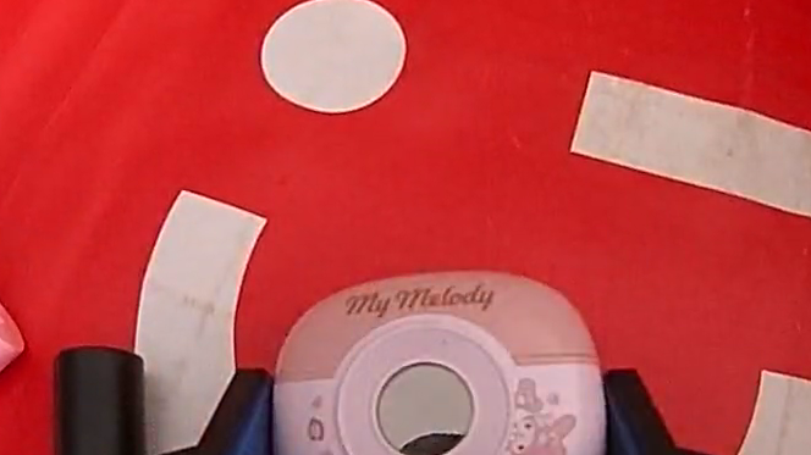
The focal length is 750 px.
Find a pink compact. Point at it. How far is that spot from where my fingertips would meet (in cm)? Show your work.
Where the fingertips would meet: pixel (439, 403), depth ≈ 12.9 cm
Pink compact: pixel (441, 421), depth ≈ 9.8 cm
Ahead = object depth − fingertip depth = 9.8 − 12.9 = -3.1 cm
Right of the fingertips ≈ 0.0 cm
Down from the fingertips ≈ -0.6 cm
Straight-line distance = √(ahead² + right² + down²) = √((-3.1)² + 0.0² + (-0.6)²) = 3.2 cm
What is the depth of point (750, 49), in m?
0.16
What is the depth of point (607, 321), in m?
0.13
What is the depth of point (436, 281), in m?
0.11
